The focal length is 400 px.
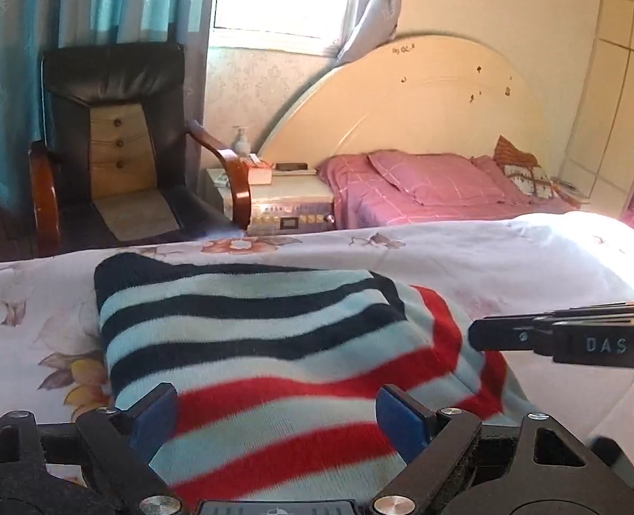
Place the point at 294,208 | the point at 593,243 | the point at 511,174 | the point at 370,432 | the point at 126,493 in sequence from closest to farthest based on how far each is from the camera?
the point at 126,493, the point at 370,432, the point at 593,243, the point at 294,208, the point at 511,174

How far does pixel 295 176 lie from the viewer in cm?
156.1

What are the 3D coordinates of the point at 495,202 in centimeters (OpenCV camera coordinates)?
(80.0, -25.8, 166.1)

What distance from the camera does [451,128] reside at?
6.009 feet

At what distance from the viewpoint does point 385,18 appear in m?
1.381

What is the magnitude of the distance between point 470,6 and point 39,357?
2.047 meters

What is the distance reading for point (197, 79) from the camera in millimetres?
1187

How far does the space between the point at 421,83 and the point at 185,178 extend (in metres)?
1.111

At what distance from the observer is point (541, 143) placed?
217.6 cm

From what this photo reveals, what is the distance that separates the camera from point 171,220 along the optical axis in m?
1.035

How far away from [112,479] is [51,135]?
1.172 metres

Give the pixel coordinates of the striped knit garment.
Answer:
(278, 353)

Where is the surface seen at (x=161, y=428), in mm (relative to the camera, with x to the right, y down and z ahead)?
(-47, 52, 108)

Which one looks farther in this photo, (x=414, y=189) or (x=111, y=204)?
(x=414, y=189)

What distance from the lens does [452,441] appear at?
82 mm

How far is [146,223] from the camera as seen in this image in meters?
1.000

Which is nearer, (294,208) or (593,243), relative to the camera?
(593,243)

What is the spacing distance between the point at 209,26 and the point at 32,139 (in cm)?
70.1
